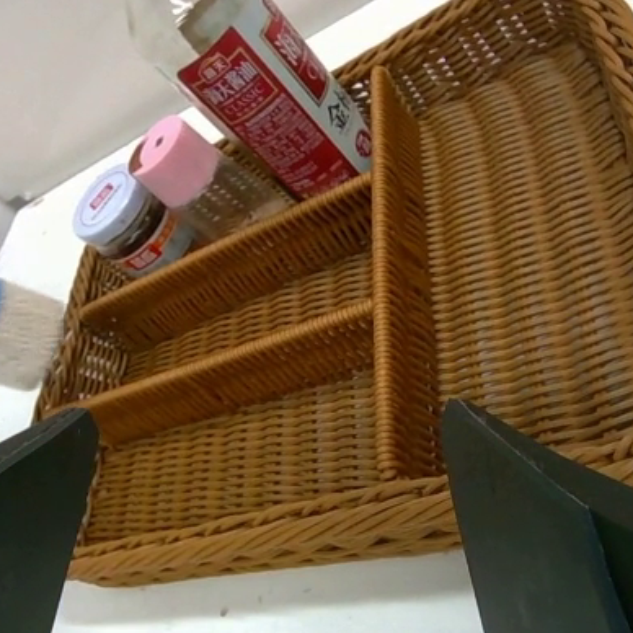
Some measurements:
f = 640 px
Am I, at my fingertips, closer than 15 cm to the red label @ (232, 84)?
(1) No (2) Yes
(1) No
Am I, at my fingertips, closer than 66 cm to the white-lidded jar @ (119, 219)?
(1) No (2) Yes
(2) Yes
